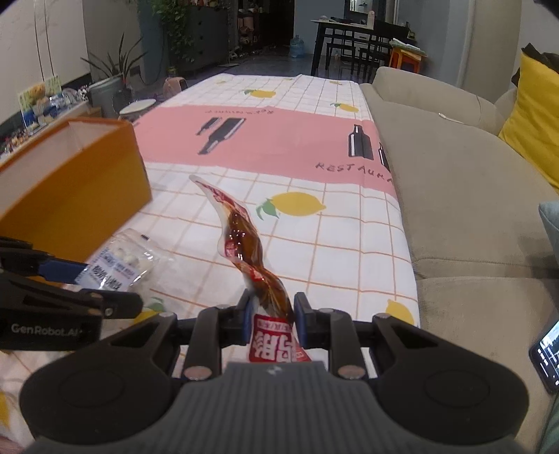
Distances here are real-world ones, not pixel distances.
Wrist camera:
Between pixel <467, 240> and pixel <447, 93>, what's the distance? -> About 79.5 centimetres.
The beige sofa near <471, 209> and pixel <101, 145>: which of them is farther from the lens? -> The beige sofa near <471, 209>.
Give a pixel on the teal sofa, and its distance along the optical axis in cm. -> I'd need a view that shows the teal sofa, and this one doesn't.
